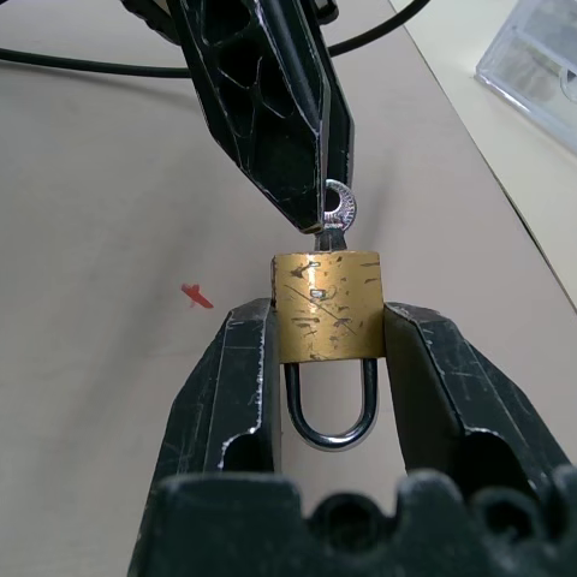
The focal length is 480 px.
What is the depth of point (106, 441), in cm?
15.8
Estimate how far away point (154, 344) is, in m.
0.183
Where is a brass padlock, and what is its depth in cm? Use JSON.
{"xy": [328, 293], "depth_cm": 9.6}
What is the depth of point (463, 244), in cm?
27.1
